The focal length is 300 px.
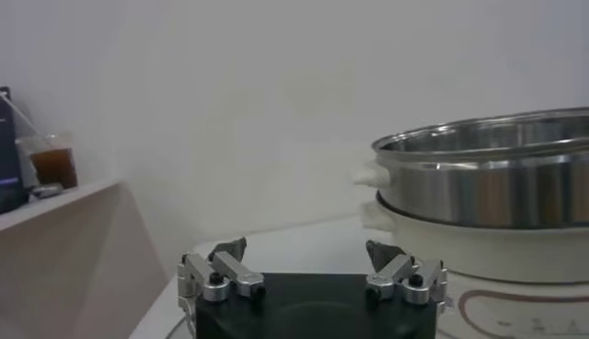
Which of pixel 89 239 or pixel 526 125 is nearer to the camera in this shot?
pixel 526 125

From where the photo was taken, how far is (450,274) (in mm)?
315

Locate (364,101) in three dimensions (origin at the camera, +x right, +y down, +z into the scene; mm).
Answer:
(161, -166, 693)

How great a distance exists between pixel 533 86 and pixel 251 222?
741 millimetres

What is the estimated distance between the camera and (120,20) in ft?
2.149

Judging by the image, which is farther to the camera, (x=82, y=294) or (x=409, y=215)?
(x=82, y=294)

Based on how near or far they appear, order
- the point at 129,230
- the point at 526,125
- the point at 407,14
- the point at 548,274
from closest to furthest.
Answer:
1. the point at 548,274
2. the point at 526,125
3. the point at 407,14
4. the point at 129,230

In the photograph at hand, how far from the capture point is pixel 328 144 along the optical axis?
708 mm

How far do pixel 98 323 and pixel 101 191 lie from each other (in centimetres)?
36.9

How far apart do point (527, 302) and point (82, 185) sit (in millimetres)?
824

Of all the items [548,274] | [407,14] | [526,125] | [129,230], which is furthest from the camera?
[129,230]

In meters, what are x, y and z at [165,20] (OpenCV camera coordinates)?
(-0.281, -0.333, 0.655)

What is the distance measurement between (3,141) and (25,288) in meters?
0.390

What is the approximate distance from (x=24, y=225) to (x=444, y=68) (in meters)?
1.084

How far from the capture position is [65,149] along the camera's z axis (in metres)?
0.649

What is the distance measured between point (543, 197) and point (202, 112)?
628 mm

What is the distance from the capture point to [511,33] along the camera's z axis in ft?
2.251

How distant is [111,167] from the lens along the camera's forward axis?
0.719 metres

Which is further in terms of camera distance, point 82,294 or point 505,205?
point 82,294

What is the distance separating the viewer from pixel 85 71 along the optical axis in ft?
2.216

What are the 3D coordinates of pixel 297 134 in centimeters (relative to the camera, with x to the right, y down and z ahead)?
(0.7, -9.3, 70.3)

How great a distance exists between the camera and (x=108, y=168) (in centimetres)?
71.9

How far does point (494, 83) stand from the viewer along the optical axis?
701 millimetres
